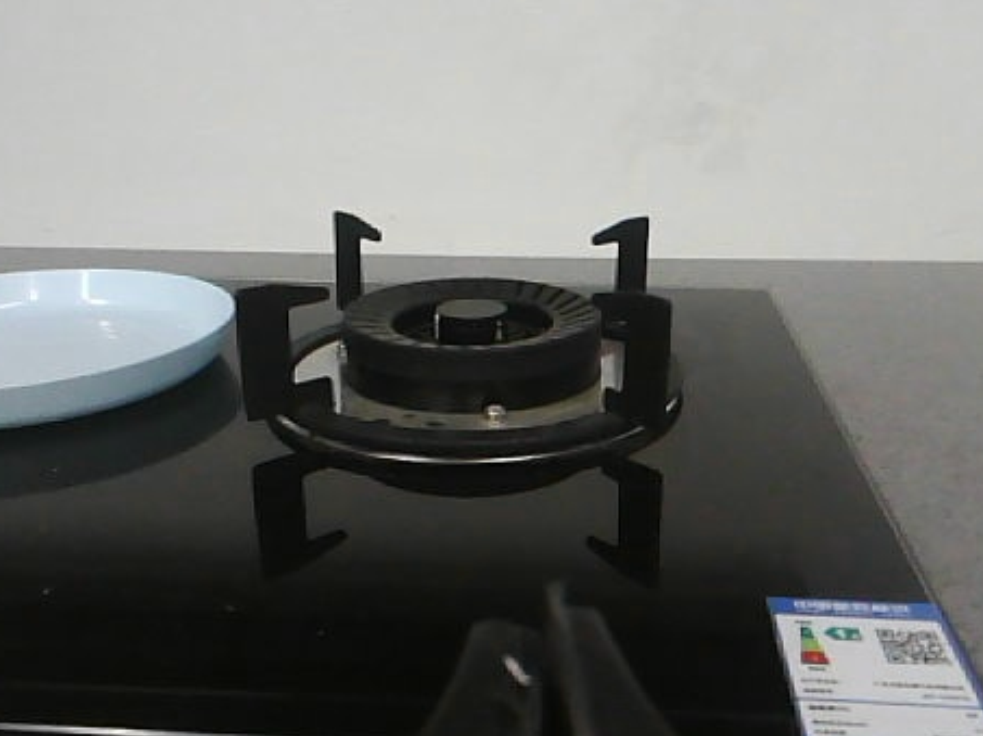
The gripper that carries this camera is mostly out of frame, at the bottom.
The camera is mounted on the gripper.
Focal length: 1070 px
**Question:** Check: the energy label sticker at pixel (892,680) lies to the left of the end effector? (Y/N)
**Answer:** N

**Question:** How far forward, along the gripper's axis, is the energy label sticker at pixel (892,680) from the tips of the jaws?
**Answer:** 12.5 cm

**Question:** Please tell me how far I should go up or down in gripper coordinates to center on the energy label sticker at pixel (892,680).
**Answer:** down by 8.4 cm

